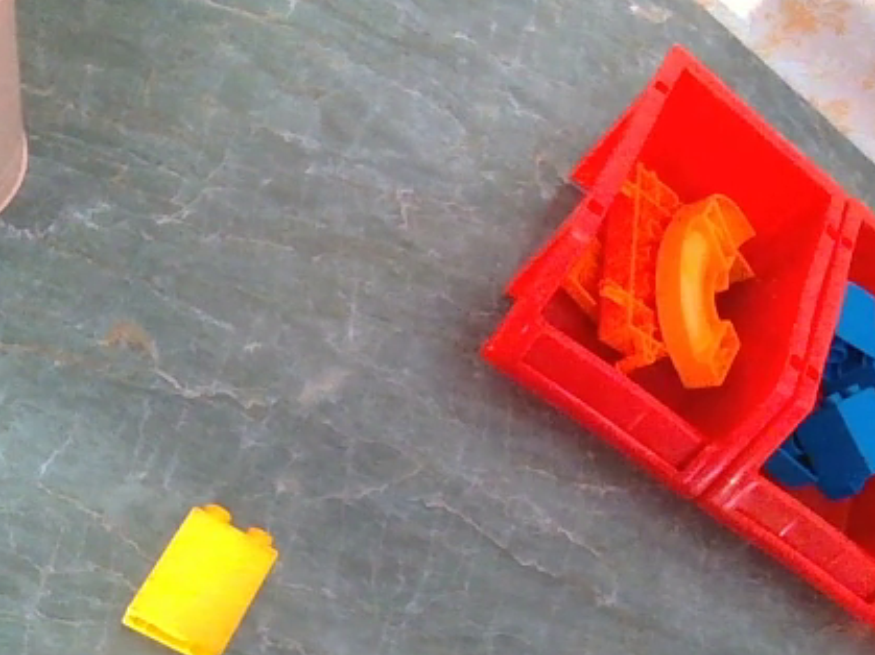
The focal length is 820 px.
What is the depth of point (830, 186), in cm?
41.8
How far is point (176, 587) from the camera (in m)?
0.258
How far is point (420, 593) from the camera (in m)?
0.329
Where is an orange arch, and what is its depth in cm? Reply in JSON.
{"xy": [698, 288], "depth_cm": 38.1}
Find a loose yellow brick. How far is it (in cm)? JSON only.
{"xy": [201, 583], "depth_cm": 26.2}
